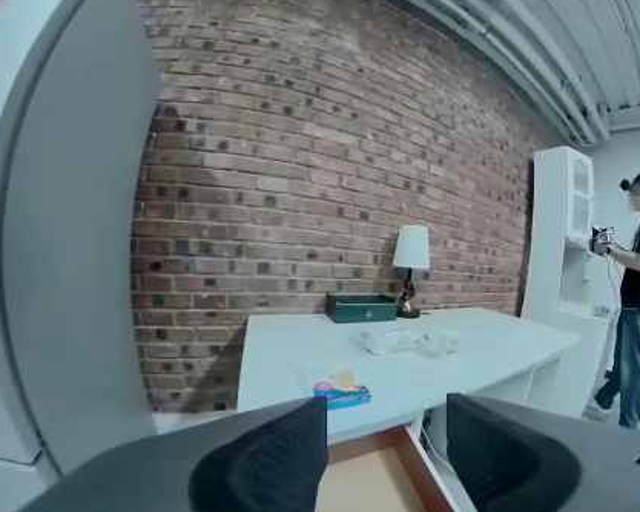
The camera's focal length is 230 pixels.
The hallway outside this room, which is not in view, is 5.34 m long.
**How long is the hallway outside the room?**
The hallway outside the room is 5.34 m long.

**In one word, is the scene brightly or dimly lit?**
Brightly

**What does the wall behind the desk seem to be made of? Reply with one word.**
Brick

**Is the spot at pixel column 475, row 177 or is the small blue-and-orange packet seen at column 341, row 391 the farther one from the camera?**
The spot at pixel column 475, row 177.

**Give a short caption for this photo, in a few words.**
Gripper facing a white desk with an open drawer

